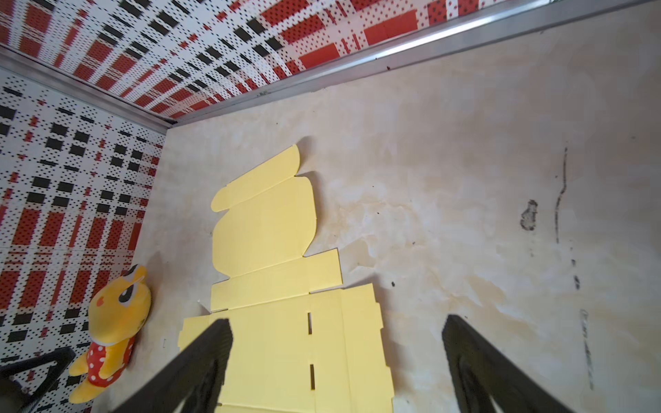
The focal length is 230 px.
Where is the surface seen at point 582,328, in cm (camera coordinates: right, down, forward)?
(15.6, 7.5, 14.6)

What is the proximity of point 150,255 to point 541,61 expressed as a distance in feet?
2.249

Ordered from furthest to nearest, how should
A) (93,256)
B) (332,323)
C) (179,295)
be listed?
1. (93,256)
2. (179,295)
3. (332,323)

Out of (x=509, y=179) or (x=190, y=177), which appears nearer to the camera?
(x=509, y=179)

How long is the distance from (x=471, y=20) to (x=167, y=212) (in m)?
0.605

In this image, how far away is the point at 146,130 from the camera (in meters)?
0.620

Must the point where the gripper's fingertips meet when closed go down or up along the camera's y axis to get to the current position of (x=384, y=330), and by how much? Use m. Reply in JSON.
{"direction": "down", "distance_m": 0.060}

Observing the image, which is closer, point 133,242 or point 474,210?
point 474,210

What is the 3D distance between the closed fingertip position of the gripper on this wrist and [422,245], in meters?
0.139

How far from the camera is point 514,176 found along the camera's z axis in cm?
18.1

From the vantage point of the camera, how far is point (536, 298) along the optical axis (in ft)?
0.525

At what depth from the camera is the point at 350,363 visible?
0.220 m

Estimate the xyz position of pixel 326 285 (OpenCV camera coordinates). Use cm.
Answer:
(-0.9, 8.6, 25.2)

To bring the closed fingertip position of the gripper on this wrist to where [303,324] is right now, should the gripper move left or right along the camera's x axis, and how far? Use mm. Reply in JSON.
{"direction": "left", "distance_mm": 34}

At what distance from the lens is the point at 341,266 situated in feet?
0.811

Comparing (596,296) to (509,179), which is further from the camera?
(509,179)

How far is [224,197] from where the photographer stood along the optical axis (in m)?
0.393

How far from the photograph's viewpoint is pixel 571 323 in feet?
0.488

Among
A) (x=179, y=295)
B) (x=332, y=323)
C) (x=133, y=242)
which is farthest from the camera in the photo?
(x=133, y=242)

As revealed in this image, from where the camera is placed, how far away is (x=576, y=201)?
0.159 meters

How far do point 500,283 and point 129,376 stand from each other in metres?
0.640

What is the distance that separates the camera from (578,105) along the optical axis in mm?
169

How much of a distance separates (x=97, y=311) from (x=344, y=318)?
442mm

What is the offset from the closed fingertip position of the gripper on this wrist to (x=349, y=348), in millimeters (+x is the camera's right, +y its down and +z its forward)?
(15, 82, 128)

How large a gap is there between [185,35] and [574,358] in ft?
1.799

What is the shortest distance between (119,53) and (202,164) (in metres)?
0.219

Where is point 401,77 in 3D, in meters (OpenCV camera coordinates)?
(0.073, -0.127, 0.255)
